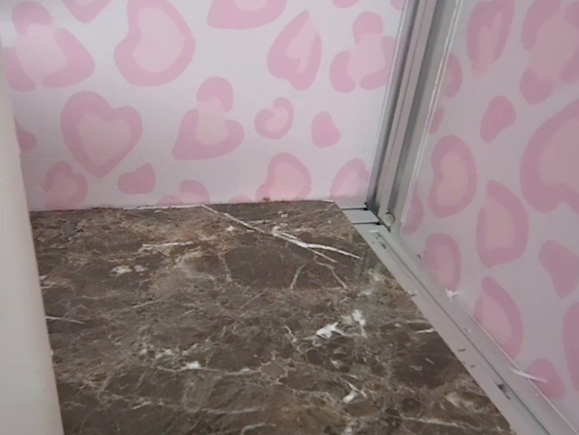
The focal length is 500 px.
which of point (379, 346) and point (509, 339) does the camera see from farther away
A: point (509, 339) B: point (379, 346)
Answer:
A
Say the depth of point (382, 261).
A: 94.1 cm B: 43.1 cm
Answer:
B
From the camera's viewpoint, is point (113, 156) closer in than point (366, 301)?
A: No B: Yes
Answer:
A
What distance separates point (183, 144) from the camera?
A: 24.9 cm B: 48.8 cm C: 95.7 cm
Answer:
B
Distance, point (113, 156) to point (366, 301)?
A: 107.4 cm B: 13.4 cm C: 26.8 cm D: 53.7 cm
Answer:
C
Checking: how far is point (6, 193) from my camera right now?
A: 9.1 cm B: 13.9 cm C: 6.0 cm
Answer:
B
What is the true 3D distance from point (6, 193) to point (509, 339)?
A: 20.2 cm B: 40.2 cm C: 79.9 cm D: 158.9 cm
Answer:
B
What's the straight distance from point (382, 261) over to point (379, 346)?
A: 10.6 cm B: 20.2 cm C: 73.4 cm D: 38.5 cm
Answer:
A
